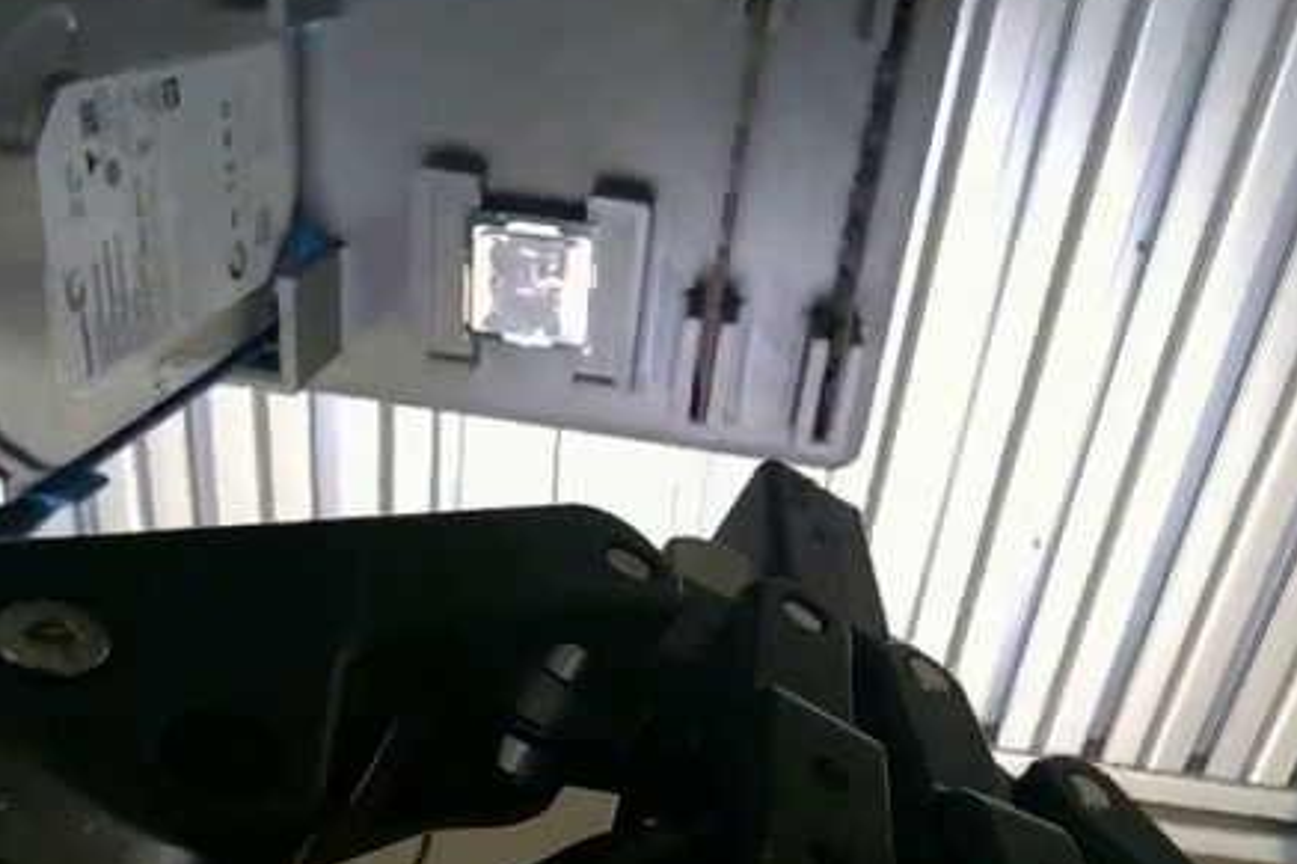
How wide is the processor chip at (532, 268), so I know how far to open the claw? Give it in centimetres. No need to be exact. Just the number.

3

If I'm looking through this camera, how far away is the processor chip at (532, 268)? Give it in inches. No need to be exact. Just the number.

13

